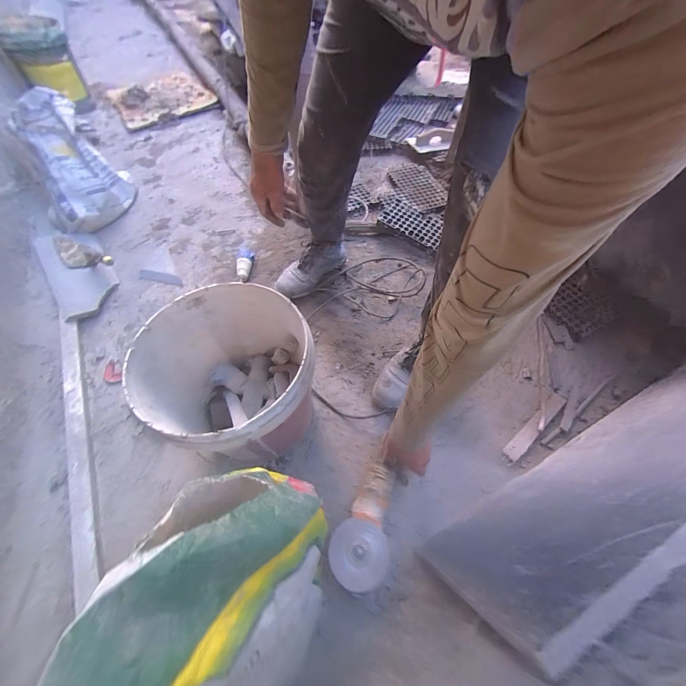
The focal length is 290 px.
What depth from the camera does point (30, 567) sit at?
56.1cm

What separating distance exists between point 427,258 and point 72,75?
2.478 metres

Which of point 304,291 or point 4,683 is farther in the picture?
point 304,291

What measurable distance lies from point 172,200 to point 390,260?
0.996 m

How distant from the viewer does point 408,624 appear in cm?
45.6

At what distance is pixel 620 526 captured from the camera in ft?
1.066

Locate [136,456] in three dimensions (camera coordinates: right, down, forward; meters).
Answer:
(-0.504, 0.277, 0.707)

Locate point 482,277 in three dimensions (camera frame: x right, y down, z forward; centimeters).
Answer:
(11.1, -5.2, 23.1)

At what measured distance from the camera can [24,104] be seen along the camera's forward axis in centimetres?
104.6

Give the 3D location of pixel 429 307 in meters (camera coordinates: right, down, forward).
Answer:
(0.198, -0.082, 0.669)

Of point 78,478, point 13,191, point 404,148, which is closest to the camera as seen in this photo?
point 78,478

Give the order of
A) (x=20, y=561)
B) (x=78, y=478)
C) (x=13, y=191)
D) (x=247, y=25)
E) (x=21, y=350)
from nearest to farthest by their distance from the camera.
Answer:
1. (x=247, y=25)
2. (x=20, y=561)
3. (x=78, y=478)
4. (x=21, y=350)
5. (x=13, y=191)

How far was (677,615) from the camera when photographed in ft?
0.738

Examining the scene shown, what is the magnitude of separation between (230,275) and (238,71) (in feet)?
4.952

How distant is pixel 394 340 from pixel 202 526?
68.0 cm

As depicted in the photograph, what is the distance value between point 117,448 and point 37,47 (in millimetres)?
2009

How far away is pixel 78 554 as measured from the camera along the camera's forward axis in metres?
0.583

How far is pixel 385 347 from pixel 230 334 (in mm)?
435

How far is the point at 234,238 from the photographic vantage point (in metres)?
1.149

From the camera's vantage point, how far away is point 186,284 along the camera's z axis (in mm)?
1024

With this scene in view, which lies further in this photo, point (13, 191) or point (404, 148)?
point (404, 148)

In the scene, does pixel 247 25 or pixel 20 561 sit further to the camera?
pixel 20 561

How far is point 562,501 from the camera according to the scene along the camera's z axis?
46.3cm
